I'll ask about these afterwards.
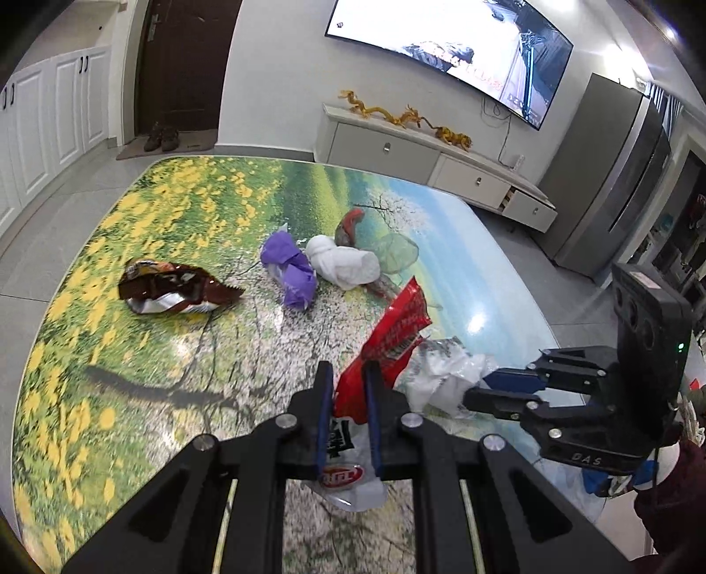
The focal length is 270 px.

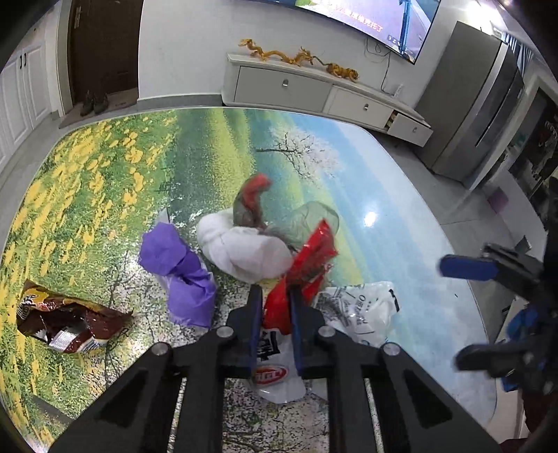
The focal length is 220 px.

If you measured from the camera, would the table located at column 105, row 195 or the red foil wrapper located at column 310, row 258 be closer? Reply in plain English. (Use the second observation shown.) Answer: The table located at column 105, row 195 and the red foil wrapper located at column 310, row 258 differ in depth, and the closer of them is the red foil wrapper.
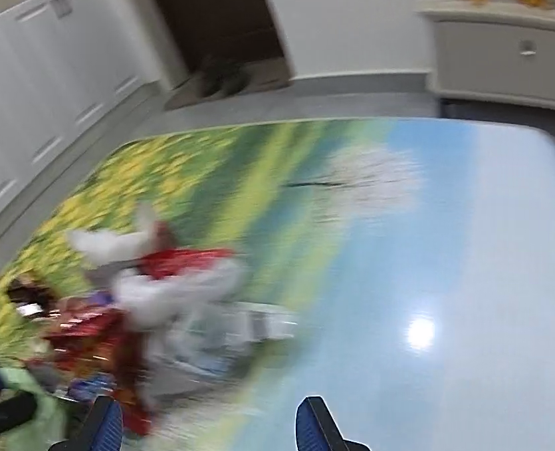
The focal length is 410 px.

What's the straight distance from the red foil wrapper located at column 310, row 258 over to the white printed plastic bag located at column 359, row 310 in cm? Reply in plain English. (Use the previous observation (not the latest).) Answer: The Euclidean distance from the red foil wrapper located at column 310, row 258 to the white printed plastic bag located at column 359, row 310 measures 4.5 cm.
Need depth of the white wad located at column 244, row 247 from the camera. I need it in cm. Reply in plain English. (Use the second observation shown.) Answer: The white wad located at column 244, row 247 is at a depth of 12.6 cm.
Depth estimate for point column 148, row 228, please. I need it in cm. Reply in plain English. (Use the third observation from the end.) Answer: The camera is separated from point column 148, row 228 by 22.9 cm.
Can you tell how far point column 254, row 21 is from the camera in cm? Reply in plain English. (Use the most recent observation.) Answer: The distance from the camera to point column 254, row 21 comes out to 215.7 cm.
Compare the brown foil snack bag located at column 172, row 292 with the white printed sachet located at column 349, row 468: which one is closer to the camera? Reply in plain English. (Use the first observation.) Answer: From the camera's viewpoint, the closer of the brown foil snack bag located at column 172, row 292 and the white printed sachet located at column 349, row 468 is the white printed sachet.
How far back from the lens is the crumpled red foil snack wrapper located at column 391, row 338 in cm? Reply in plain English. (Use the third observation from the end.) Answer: The crumpled red foil snack wrapper located at column 391, row 338 sits 11.8 cm from the camera.
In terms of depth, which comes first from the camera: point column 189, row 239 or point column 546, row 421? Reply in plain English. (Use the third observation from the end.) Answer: Point column 189, row 239 and point column 546, row 421 differ in depth, and the closer of them is point column 546, row 421.
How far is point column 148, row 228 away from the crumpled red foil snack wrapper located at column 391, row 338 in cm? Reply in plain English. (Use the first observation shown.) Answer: The distance separating point column 148, row 228 and the crumpled red foil snack wrapper located at column 391, row 338 is roughly 27.8 cm.
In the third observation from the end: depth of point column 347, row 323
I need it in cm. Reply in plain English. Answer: Point column 347, row 323 appears at a camera distance of 21.9 cm.
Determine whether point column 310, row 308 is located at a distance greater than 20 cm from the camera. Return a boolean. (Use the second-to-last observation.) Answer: false
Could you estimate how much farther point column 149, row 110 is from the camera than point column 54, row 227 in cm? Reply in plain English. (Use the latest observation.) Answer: Relative to point column 54, row 227, point column 149, row 110 is further back by 182.1 cm.
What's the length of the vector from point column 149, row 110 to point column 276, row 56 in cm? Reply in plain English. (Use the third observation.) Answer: Going straight from point column 149, row 110 to point column 276, row 56 covers 80.6 cm.
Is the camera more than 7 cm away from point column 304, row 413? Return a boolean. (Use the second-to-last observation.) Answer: true
